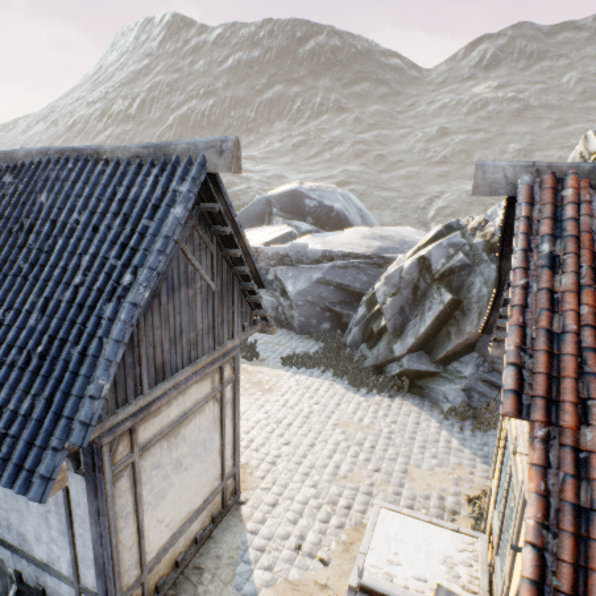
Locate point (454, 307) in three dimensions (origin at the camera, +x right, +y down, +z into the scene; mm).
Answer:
(4229, 254, 11928)

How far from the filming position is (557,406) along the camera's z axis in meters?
3.40

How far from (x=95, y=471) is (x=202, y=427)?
1.99 meters

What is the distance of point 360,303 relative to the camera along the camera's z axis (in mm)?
15714

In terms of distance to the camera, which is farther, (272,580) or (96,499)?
(272,580)

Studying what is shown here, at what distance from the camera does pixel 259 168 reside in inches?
2365

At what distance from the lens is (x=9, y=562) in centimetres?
584

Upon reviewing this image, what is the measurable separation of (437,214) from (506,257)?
4065cm

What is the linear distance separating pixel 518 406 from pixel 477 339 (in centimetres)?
891

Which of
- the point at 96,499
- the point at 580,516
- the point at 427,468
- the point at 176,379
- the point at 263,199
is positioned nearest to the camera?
the point at 580,516

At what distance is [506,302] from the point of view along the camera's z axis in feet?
20.5

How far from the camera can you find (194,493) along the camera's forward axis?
6412mm

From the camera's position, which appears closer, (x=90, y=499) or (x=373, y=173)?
(x=90, y=499)

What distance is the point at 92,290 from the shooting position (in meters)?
4.46

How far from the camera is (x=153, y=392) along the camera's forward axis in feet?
16.9

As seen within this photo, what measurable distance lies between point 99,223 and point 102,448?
2.58m

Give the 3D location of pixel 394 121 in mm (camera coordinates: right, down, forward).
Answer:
(17467, -32325, 78223)

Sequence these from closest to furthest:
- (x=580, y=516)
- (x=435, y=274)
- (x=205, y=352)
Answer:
(x=580, y=516) → (x=205, y=352) → (x=435, y=274)

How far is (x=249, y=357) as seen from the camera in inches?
540

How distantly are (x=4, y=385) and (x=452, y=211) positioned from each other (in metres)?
45.1

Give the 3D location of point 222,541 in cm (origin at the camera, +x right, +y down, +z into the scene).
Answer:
(-125, 395, 686)

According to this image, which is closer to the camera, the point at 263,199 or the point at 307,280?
the point at 307,280

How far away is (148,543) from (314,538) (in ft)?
9.24
